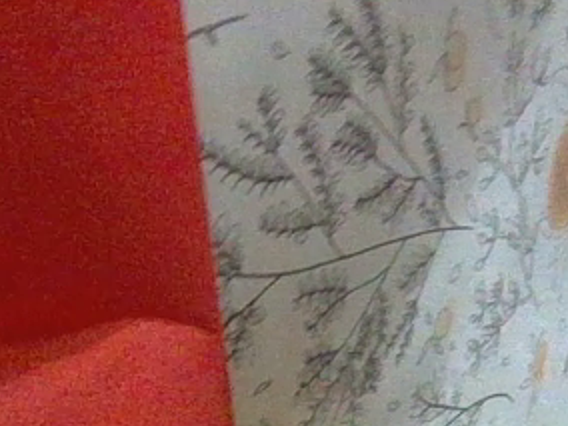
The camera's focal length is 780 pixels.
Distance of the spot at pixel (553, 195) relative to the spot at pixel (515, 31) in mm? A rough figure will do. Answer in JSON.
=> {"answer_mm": 71}
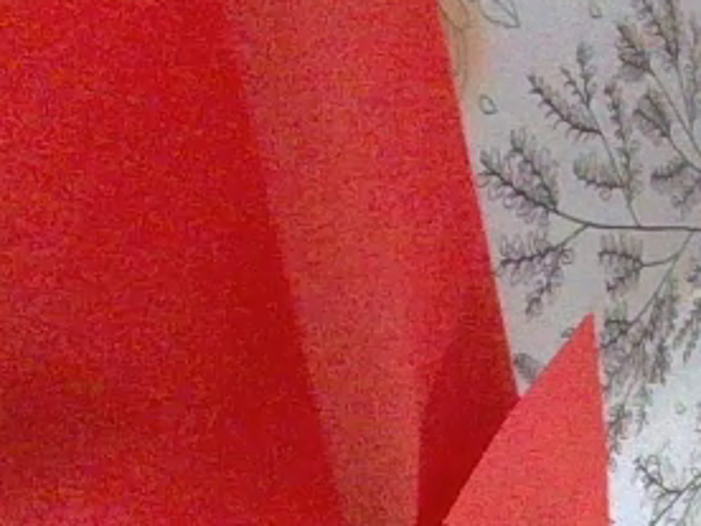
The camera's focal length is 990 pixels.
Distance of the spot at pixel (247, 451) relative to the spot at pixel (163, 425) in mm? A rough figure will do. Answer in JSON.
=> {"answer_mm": 10}
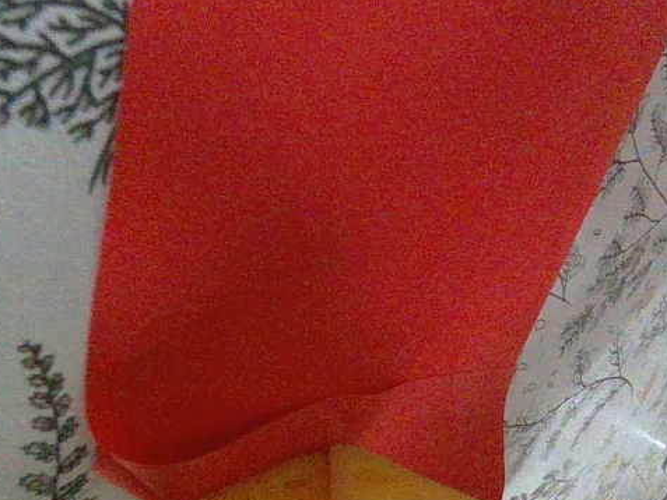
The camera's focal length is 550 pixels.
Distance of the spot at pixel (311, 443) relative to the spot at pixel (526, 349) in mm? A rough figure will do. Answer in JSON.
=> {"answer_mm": 73}
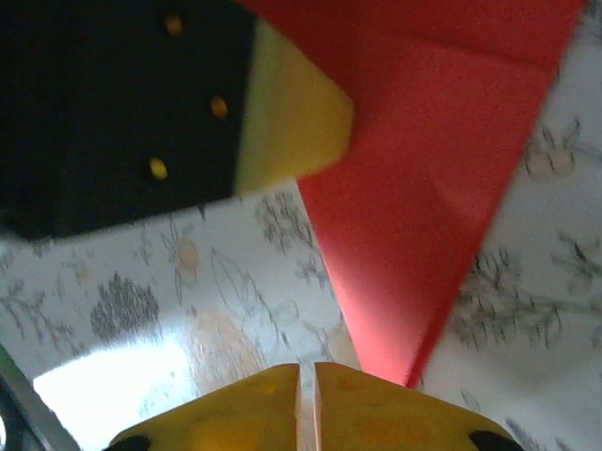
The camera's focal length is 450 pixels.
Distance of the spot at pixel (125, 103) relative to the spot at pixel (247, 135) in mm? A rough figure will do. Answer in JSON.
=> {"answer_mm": 23}
